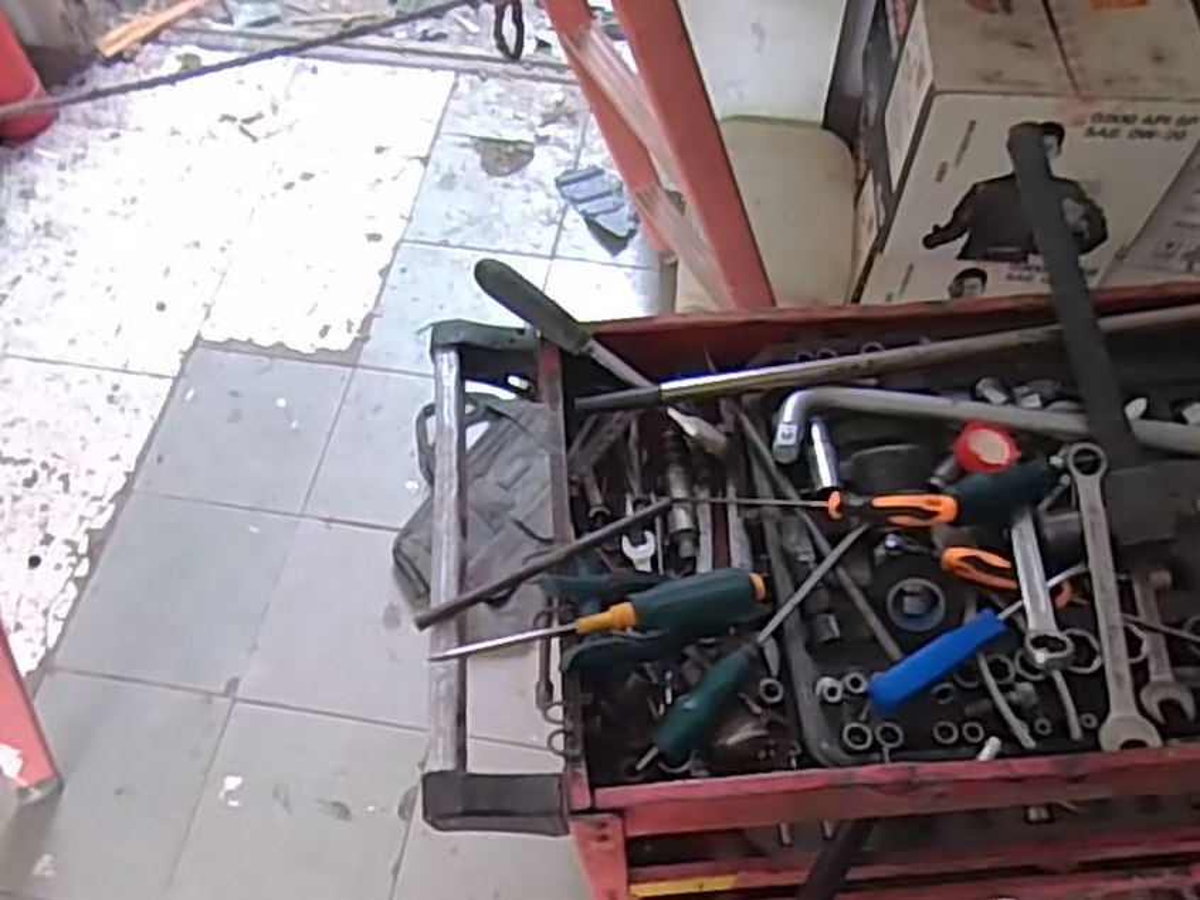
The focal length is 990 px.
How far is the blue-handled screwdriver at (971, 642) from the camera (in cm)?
65.6
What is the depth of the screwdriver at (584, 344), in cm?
78.0
